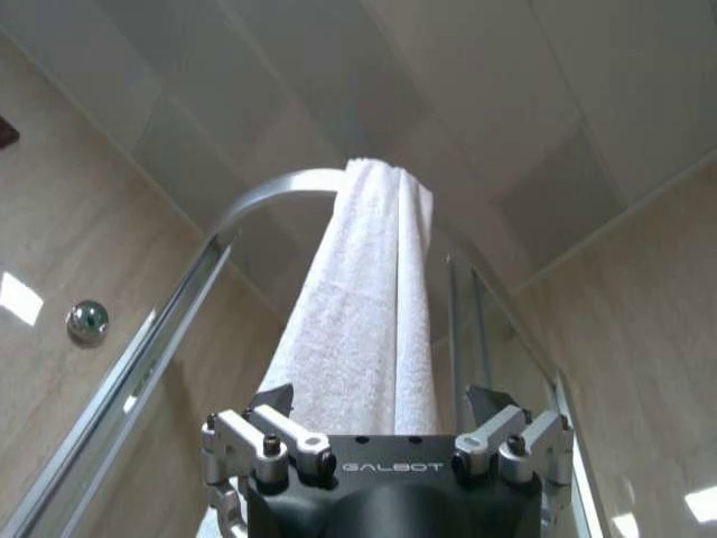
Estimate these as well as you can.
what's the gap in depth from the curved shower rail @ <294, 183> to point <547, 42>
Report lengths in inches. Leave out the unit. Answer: 5.1
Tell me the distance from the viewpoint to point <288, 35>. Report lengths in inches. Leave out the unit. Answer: 40.6
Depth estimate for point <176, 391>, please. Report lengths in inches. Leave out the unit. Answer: 43.8
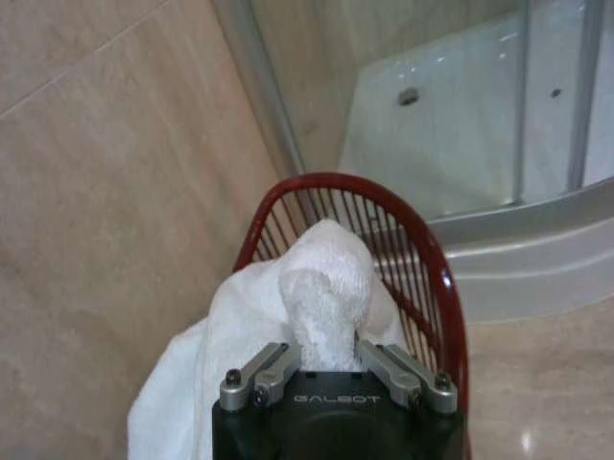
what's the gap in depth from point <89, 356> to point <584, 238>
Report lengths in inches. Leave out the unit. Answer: 10.4
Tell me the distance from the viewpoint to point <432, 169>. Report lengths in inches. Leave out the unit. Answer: 19.9
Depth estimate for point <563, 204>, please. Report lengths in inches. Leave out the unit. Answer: 19.6
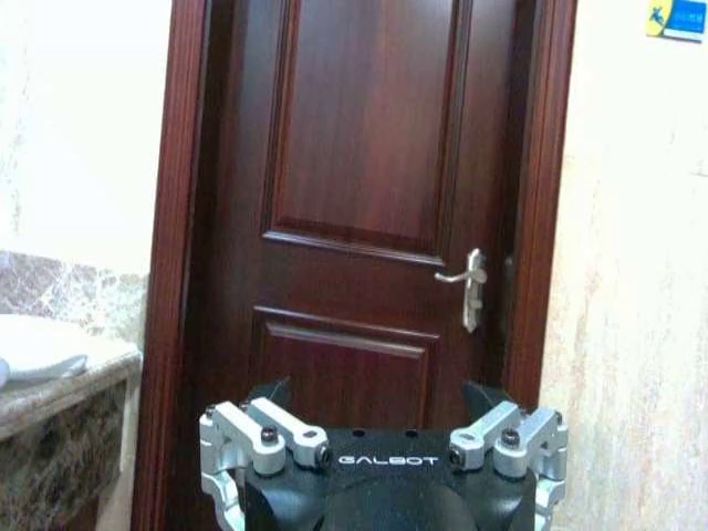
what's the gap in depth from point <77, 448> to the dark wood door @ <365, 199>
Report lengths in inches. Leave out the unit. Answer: 9.1
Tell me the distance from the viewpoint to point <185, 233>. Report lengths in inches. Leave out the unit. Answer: 28.3
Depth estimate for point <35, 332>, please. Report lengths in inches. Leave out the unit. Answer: 20.9
